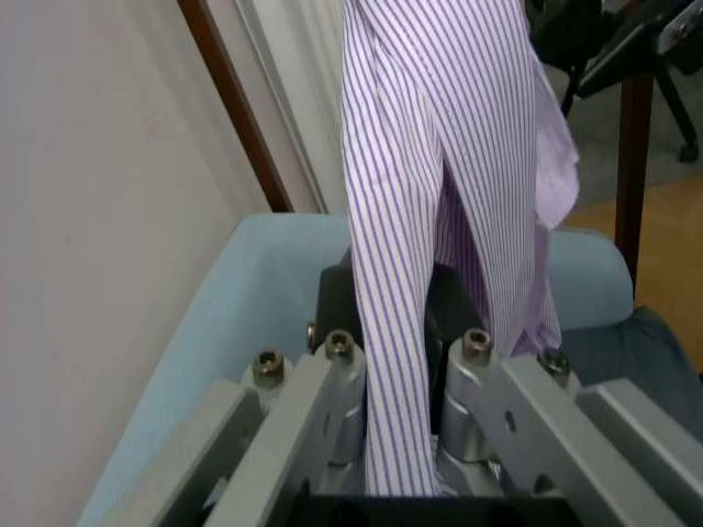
(1) If I'm looking through this camera, how far away is the surface at [621, 340] in centimetres? No need to be exact. Format: JSON
Solution: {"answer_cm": 62}
(2) the surface at [665, 156] further from lens than the surface at [152, 242]
Format: JSON
Solution: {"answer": true}
(3) Which one is less deep in the scene, the surface at [301, 83] or the surface at [101, 232]? Format: JSON
Solution: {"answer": "surface at [101, 232]"}
(4) From where this photo was taken, how far away is the surface at [200, 329] in centimetres? No need to be exact. Format: JSON
Solution: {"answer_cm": 58}
